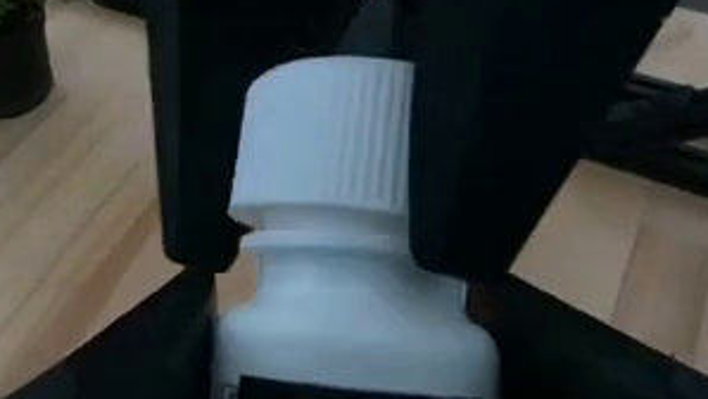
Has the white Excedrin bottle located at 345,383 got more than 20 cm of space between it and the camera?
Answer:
no
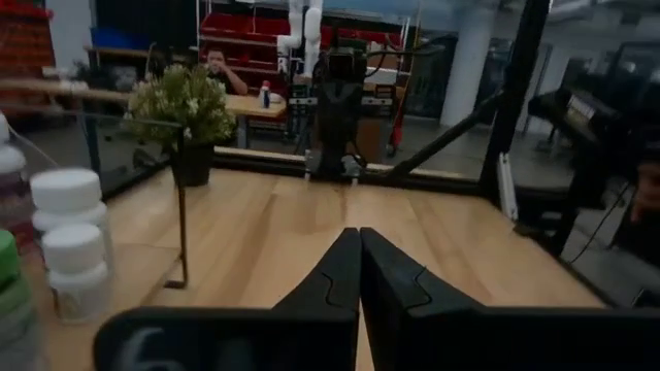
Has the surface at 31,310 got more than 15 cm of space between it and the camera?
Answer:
yes
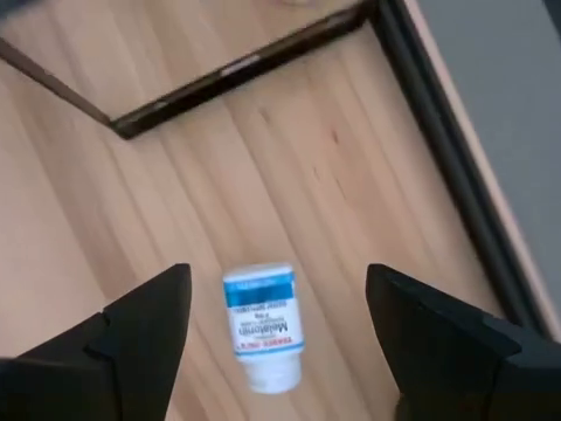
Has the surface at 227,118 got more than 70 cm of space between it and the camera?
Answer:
no
